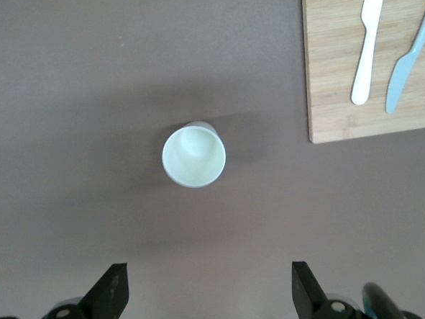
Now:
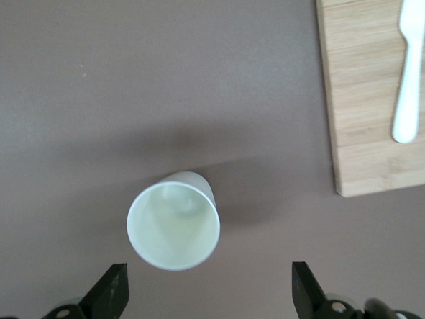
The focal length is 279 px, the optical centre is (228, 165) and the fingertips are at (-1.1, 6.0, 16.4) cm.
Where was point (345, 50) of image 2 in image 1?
[321, 33]
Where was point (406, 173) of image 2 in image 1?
[359, 127]
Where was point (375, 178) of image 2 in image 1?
[337, 130]
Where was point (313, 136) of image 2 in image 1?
[294, 97]
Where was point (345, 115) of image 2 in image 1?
[318, 82]
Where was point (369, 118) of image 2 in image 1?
[336, 85]
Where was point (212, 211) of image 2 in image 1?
[220, 149]
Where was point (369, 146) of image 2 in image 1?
[334, 106]
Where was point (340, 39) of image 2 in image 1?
[317, 25]
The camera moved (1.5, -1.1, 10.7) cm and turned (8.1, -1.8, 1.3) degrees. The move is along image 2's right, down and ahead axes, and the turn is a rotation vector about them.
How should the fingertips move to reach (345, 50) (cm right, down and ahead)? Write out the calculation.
In image 1: (321, 33)
Lens distortion: small
Corrected for the turn = (321, 33) rotated by (-8.1, 1.8, -1.3) degrees = (323, 75)
Shift in y = 75 − 50 = 25 px
Pixels from centre = 75 − 165 = -90 px
Depth = (focal length × move down − pixels from centre × move ahead) ÷ shift = (279 × (-1.1) − (-90) × 10.7) ÷ 25 = (-306.9 − (-963)) ÷ 25 = 656.1 ÷ 25 = 26.2 cm
Right of the camera ≈ 11.1 cm
Down from the camera ≈ -10.9 cm
From the fingertips = (right, down, depth) − fingertips = (11.1, -10.9, 26.2) − (-1.1, 6.0, 16.4) = (12.2, -16.9, 9.8) cm
Between the fingers? no
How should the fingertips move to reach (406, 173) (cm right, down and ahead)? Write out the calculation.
In image 1: (359, 127)
Lens distortion: small
Corrected for the turn = (359, 127) rotated by (-8.1, 1.8, -1.3) degrees = (368, 163)
Shift in x = 368 − 406 = -38 px
Pixels from centre = 368 − 228 = 140 px
Depth = (focal length × move right − pixels from centre × move ahead) ÷ shift = (279 × 1.5 − 140 × 10.7) ÷ (-38) = (418.5 − 1498) ÷ (-38) = -1079.5 ÷ (-38) = 28.4 cm
Right of the camera ≈ 18.4 cm
Down from the camera ≈ 0.8 cm
From the fingertips = (right, down, depth) − fingertips = (18.4, 0.8, 28.4) − (-1.1, 6.0, 16.4) = (19.5, -5.2, 12.0) cm
Between the fingers? no
